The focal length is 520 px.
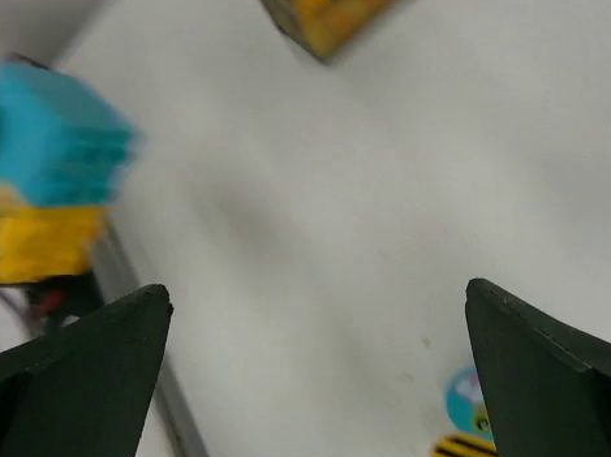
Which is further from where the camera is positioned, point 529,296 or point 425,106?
point 425,106

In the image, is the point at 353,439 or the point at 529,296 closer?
the point at 529,296

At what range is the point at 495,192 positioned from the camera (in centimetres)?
33.8

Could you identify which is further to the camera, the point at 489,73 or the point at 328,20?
the point at 328,20

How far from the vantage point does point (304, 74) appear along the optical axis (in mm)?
441

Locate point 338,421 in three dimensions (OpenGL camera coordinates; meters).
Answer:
(0.024, -0.138, -0.368)

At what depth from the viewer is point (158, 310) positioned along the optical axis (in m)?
0.143

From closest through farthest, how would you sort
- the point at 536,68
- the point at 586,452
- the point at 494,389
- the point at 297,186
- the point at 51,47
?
the point at 586,452 < the point at 494,389 < the point at 536,68 < the point at 297,186 < the point at 51,47

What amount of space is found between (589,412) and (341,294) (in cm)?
31.1

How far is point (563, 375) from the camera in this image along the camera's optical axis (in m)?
0.083

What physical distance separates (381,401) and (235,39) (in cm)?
35.1

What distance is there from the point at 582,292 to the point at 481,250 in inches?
2.62

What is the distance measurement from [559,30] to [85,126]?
312mm

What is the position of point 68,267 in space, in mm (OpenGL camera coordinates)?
(-85, -14, -189)

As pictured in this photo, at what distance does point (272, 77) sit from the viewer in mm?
458

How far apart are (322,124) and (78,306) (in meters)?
0.307

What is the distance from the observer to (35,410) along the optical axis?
0.086 metres

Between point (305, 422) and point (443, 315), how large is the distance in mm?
132

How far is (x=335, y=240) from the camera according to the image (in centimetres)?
39.5

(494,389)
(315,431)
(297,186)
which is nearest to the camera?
(494,389)

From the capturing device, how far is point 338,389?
37.2 centimetres

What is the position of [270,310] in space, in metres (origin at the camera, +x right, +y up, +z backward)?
(-0.028, -0.066, -0.415)

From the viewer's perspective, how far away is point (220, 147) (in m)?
0.476
